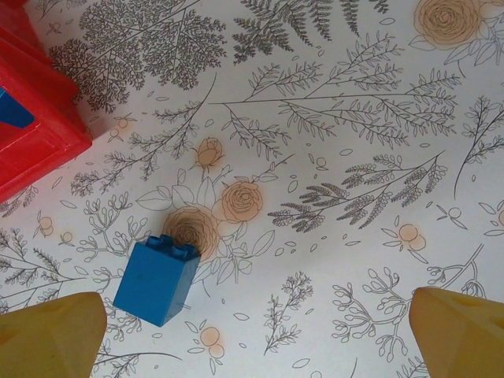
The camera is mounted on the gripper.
How deep is the blue brick at (160,272) relative to the fingertips, in the gripper's pointing direction? In cm, please.
6.6 centimetres.
Is the arm lined up on the blue brick at (160,272), give or take 5 centimetres?
No.
